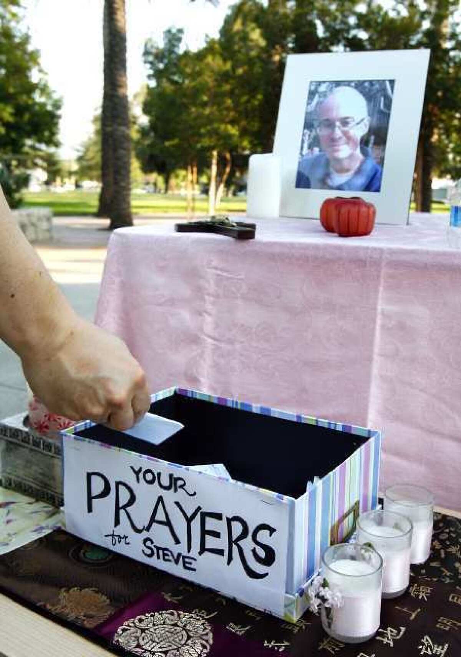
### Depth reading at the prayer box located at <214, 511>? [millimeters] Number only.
894

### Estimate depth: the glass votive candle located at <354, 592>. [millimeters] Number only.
854

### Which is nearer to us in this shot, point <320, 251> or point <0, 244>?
point <0, 244>

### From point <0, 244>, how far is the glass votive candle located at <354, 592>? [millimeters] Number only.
386

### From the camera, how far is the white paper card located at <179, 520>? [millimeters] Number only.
914

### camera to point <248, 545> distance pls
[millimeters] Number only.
884

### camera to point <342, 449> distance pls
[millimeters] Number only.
985

